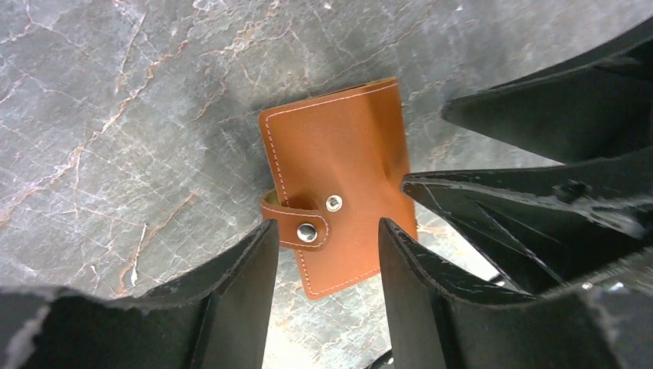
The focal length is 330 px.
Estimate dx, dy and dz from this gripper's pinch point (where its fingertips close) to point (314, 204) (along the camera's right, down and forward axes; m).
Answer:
(-0.007, -0.009, 0.017)

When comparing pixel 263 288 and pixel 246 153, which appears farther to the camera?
pixel 246 153

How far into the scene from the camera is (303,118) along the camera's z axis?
0.500 ft

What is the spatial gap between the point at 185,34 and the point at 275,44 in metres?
0.04

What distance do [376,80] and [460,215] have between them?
84mm

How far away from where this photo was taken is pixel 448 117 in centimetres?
19.6

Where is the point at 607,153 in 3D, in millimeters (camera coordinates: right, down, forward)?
(131, -15, 156)

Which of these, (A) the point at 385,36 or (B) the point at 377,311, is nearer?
(A) the point at 385,36

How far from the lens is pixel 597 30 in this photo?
22.4 cm

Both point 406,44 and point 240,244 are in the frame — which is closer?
point 240,244

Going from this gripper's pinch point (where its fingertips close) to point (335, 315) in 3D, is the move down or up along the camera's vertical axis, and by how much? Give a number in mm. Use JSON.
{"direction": "down", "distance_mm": 67}

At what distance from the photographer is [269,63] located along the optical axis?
16.2 cm

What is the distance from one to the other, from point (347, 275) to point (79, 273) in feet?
0.44

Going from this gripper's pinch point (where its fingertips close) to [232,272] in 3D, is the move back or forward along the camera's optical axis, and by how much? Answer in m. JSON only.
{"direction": "back", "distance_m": 0.062}

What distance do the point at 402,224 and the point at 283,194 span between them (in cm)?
7.4

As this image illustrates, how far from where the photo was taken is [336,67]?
173 mm

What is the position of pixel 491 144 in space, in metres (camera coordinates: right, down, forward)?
(0.107, -0.027, 0.221)

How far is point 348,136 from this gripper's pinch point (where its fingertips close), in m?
0.05

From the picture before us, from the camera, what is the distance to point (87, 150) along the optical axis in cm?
14.7

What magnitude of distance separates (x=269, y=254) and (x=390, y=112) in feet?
0.31

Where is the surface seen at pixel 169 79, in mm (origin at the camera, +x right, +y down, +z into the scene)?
(-74, -48, 150)

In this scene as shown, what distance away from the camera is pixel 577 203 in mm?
103

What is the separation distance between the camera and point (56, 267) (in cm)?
15.6

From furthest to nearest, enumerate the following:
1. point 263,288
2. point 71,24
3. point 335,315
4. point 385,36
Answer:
1. point 335,315
2. point 385,36
3. point 71,24
4. point 263,288

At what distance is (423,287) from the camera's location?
0.250 ft

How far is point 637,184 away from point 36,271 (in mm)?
234

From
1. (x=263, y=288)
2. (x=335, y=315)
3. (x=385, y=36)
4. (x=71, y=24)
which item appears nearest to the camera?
(x=263, y=288)
